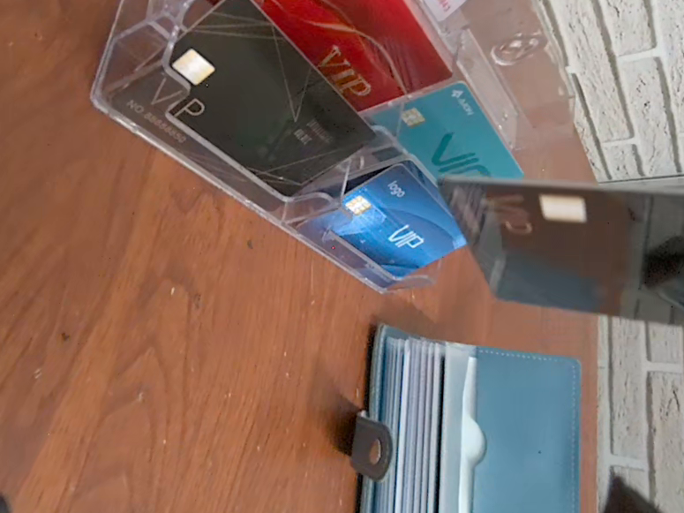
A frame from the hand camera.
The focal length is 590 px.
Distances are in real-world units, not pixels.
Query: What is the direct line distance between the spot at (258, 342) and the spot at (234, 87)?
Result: approximately 101 millimetres
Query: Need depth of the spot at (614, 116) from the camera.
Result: approximately 805 millimetres
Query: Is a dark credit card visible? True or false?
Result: true
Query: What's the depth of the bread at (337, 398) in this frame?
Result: not in view
